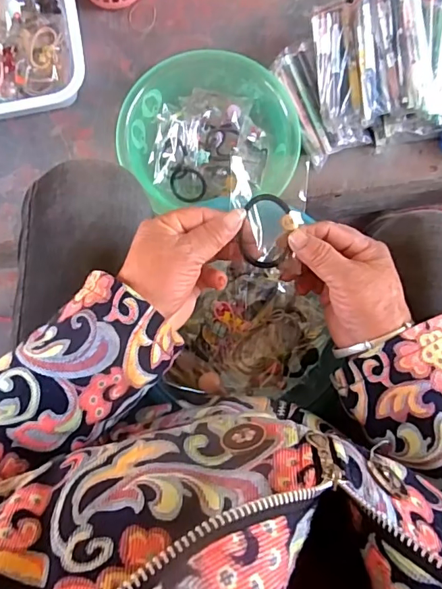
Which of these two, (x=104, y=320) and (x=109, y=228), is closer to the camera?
(x=104, y=320)

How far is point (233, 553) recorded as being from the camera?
0.145 metres

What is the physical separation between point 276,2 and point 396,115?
0.895 feet

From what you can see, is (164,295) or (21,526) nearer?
(21,526)

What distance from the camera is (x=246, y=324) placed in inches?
17.97

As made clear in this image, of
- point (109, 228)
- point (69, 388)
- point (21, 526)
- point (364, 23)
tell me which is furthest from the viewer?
point (364, 23)

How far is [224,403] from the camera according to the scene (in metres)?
0.374

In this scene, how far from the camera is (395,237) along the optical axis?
1.367 ft

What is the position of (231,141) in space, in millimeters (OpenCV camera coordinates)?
(15, -216, 664)

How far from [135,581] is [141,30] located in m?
0.749

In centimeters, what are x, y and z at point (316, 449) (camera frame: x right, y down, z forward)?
(4.6, 7.4, 23.0)

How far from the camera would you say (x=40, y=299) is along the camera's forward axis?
413 millimetres

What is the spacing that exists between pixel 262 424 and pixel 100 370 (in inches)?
4.65

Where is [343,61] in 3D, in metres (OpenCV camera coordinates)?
(0.162, -0.311, 0.627)

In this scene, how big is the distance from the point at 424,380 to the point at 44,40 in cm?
63.3

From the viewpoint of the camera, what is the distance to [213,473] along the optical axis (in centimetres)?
23.8

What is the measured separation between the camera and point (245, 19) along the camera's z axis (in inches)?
28.34

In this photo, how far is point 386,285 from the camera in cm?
34.8

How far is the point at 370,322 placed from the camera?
0.346 meters

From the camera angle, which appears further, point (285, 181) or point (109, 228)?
point (285, 181)

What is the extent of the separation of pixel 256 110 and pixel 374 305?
1.438 feet

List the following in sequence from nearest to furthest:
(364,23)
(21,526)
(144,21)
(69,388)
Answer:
(21,526) < (69,388) < (364,23) < (144,21)

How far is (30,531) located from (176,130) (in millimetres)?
542
